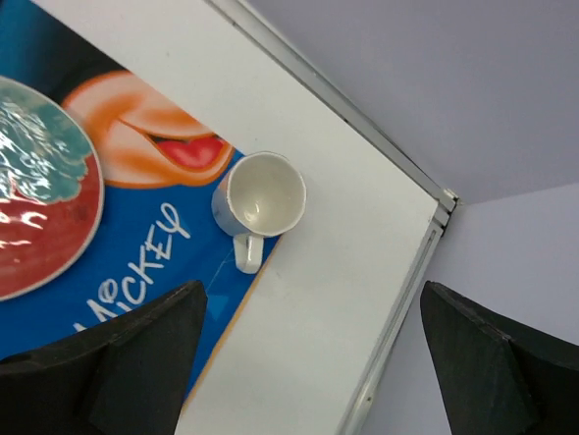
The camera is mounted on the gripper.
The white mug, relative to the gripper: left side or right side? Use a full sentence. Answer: In this image, the white mug sits on the gripper's left.
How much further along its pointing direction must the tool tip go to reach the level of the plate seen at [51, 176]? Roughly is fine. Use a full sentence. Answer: For the fingertips to be even with the plate, the arm must advance 212 mm.
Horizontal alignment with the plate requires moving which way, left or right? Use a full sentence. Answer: The plate is positioned to the gripper's left.
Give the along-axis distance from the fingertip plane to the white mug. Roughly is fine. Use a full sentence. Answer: Along the tool axis, the white mug sits beyond the tool tip by 250 mm.
